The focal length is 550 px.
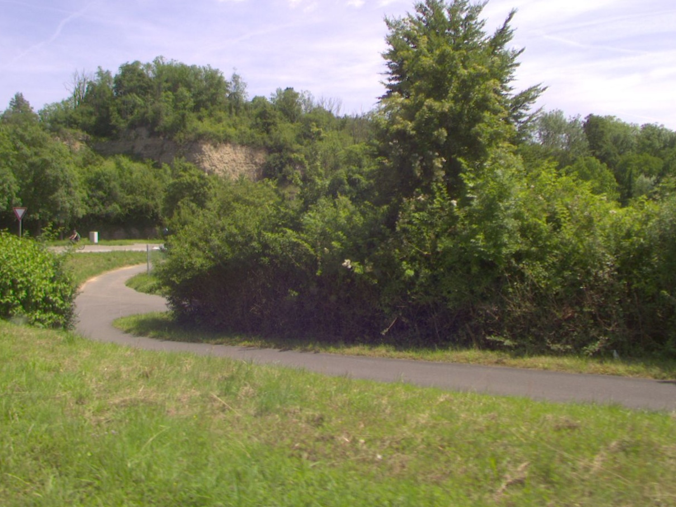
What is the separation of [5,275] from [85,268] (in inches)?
1045

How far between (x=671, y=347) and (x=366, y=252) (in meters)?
6.28

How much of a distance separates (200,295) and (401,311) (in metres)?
7.82

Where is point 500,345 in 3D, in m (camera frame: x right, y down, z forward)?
(3.53, 1.93, 12.43)

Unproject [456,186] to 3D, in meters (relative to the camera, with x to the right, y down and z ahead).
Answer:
(3.02, -1.66, 14.36)

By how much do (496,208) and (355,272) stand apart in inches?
141

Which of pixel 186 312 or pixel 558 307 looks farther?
pixel 186 312

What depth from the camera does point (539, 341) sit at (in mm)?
11596

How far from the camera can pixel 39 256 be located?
1097cm

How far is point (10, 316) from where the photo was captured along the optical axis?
10230 millimetres

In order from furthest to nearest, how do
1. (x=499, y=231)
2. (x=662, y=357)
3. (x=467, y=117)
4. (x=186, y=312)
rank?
(x=186, y=312) > (x=467, y=117) > (x=499, y=231) > (x=662, y=357)

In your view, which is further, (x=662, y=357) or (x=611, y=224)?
(x=611, y=224)

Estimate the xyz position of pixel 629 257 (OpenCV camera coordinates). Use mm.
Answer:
(5312, 71, 10502)

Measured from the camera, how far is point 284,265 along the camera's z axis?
58.3 feet

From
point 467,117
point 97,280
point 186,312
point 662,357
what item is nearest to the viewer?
point 662,357

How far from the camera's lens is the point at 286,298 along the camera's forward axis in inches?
561

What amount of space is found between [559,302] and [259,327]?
7.63 metres

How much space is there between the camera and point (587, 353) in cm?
982

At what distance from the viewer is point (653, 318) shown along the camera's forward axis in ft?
33.0

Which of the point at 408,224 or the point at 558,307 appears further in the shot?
the point at 408,224

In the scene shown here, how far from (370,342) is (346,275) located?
169cm

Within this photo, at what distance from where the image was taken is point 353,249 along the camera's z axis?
1325 centimetres

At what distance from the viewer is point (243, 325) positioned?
15.7 meters
